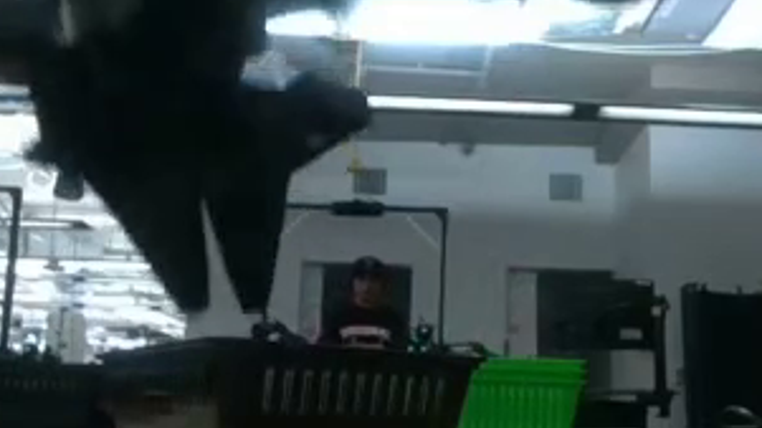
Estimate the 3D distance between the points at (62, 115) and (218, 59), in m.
0.075
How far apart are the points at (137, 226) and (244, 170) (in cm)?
5.0
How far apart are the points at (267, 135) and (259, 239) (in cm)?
3.9
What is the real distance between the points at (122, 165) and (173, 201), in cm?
2.8
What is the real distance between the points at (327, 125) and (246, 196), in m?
0.077
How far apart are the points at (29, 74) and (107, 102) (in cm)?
2.5
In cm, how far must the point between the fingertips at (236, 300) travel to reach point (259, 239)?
2.6
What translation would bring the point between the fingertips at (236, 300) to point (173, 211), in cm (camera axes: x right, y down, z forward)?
-1.6, -2.9, -2.1
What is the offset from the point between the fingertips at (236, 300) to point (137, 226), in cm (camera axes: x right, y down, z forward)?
-3.1, -2.5, -1.2
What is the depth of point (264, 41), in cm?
31.4
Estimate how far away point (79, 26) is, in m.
0.244
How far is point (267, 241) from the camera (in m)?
0.304
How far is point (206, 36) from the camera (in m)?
0.298
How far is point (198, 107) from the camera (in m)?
0.312
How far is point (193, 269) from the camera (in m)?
0.276
